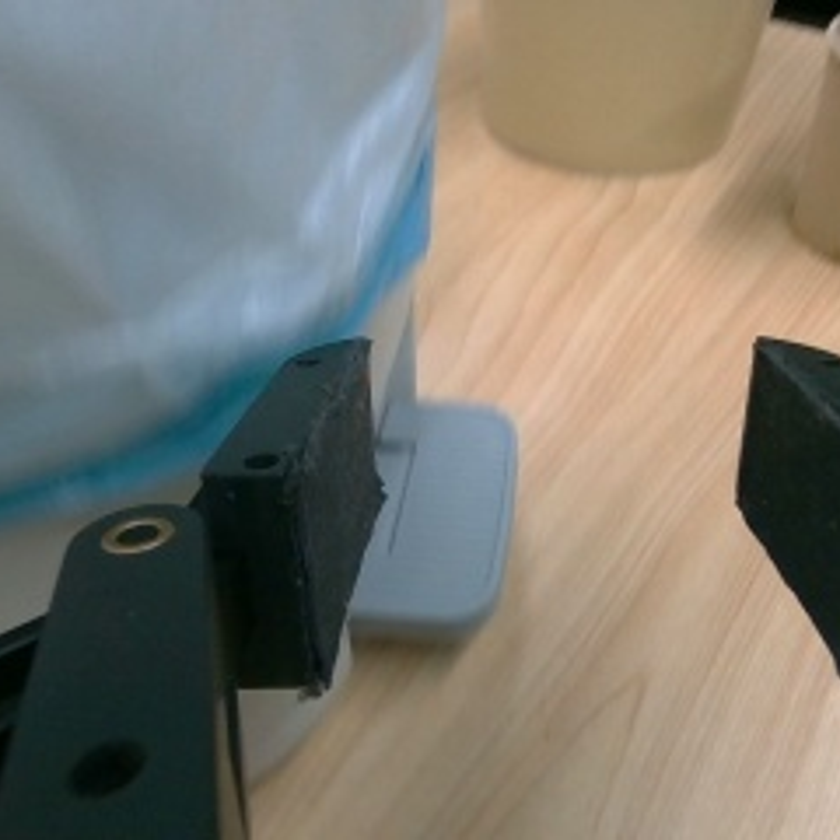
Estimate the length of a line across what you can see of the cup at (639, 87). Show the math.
Real span ~ 12.5 cm
Edges: (484, 87), (743, 87)
Span in the image = 743 - 484 = 259 px
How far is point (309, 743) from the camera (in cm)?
18.1
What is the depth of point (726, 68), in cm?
34.6
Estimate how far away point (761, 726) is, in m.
0.186
